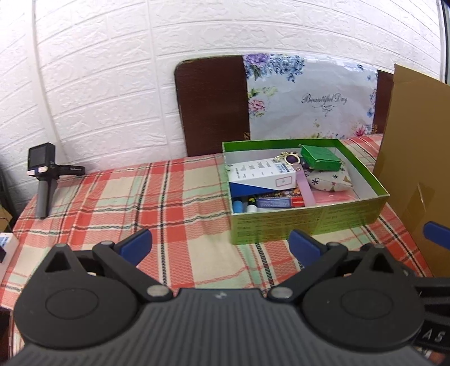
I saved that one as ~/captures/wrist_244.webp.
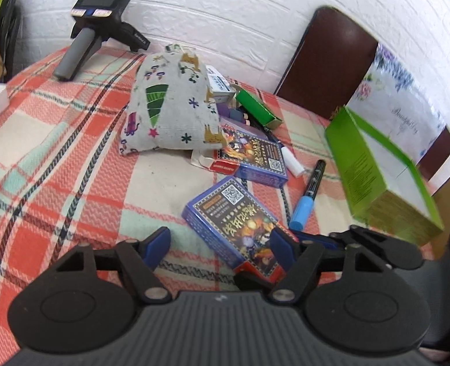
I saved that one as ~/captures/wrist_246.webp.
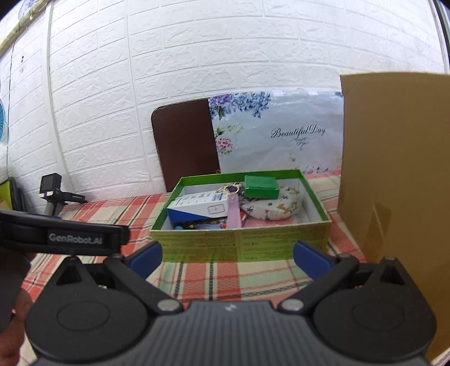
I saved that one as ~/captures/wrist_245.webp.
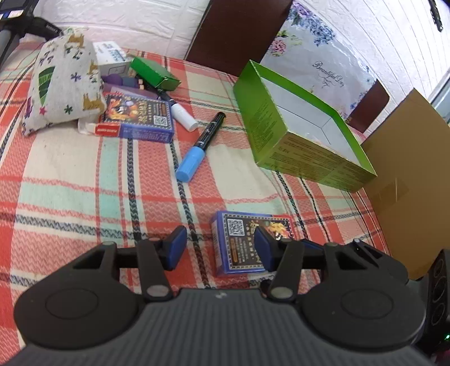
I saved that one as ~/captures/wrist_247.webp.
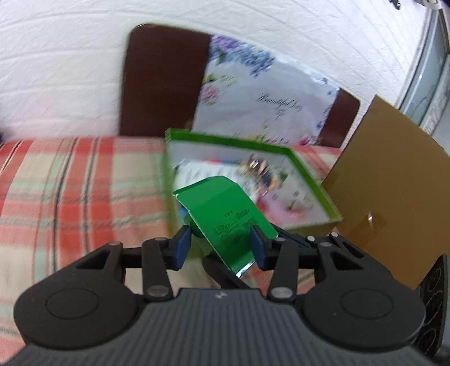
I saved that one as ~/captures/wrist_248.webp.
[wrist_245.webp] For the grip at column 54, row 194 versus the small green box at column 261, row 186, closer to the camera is the small green box.
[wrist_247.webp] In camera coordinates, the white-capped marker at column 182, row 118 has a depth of 25.1 centimetres.
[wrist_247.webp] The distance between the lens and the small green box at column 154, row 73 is 24.4 centimetres.
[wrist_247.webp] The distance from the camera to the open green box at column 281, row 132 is 23.4 centimetres.
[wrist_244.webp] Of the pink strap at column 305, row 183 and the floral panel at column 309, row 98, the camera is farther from the floral panel.
